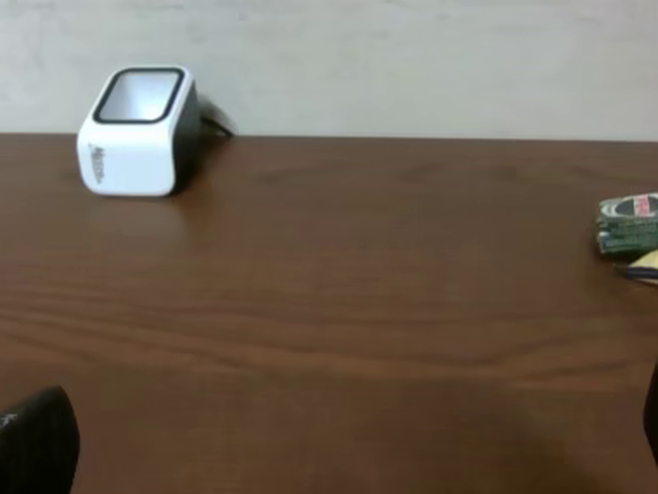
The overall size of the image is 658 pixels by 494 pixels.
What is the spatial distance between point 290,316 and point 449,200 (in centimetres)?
19.5

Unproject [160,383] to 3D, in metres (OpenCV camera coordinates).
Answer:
(-0.096, 0.078, 0.327)

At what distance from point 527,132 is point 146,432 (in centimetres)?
46.7

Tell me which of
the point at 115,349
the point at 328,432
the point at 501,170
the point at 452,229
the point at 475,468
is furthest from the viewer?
the point at 501,170

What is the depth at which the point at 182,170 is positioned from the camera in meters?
0.522

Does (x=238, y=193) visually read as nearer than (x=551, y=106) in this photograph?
Yes

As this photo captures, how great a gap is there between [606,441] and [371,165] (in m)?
0.335

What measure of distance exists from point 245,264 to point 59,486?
333mm

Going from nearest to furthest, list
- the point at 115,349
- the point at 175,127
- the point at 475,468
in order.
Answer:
the point at 475,468, the point at 115,349, the point at 175,127

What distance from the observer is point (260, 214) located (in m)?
0.479

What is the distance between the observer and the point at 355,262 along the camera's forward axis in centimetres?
41.5

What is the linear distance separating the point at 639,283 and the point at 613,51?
0.265m

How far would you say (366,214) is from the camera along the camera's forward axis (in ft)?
1.549

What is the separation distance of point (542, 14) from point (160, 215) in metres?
0.399

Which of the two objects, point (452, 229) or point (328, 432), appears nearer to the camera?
point (328, 432)

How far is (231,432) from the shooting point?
0.971 ft

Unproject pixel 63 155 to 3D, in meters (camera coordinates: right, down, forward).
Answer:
(-0.283, -0.098, 0.601)

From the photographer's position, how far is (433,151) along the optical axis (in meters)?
0.568

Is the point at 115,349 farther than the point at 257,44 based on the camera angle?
No

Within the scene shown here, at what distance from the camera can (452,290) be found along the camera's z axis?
1.258 ft

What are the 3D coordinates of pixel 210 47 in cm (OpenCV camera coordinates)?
(-12.3, -20.7, 57.6)

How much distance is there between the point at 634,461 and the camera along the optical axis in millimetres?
270

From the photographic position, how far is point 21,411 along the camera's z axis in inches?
3.25
